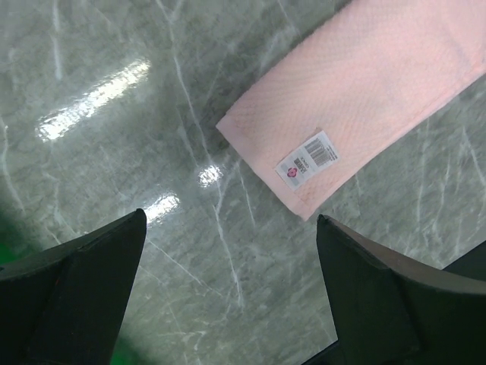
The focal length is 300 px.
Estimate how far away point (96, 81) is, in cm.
20.3
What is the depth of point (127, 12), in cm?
19.4
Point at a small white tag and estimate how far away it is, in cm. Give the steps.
Location: (307, 157)
Opposite edges: (282, 179), (331, 143)
Apparent size = sqrt((331 - 282)^2 + (179 - 143)^2) = 61 px
Actual size ≈ 5.1 cm
Distance from the camera = focal length * actual size / apparent size = 300 * 5.1 / 61 = 25.1 cm
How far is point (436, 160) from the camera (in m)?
0.288
